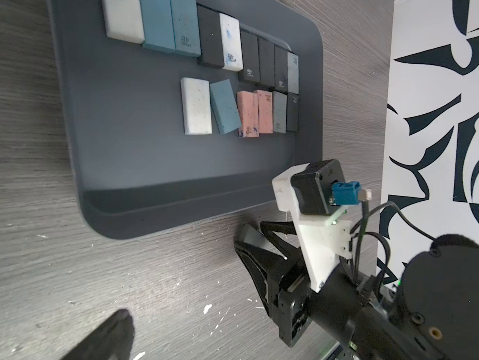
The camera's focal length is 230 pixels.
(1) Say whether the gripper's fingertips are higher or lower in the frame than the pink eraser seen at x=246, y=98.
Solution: The gripper's fingertips are lower in the frame.
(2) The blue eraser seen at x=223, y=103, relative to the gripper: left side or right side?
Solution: Easy: left.
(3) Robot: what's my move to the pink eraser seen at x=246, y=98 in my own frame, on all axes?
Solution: Move the gripper 0.7 centimeters to the right, 5.9 centimeters up and 20.1 centimeters forward.
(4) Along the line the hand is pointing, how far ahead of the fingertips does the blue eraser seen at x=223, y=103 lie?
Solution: It's 17.8 centimeters.
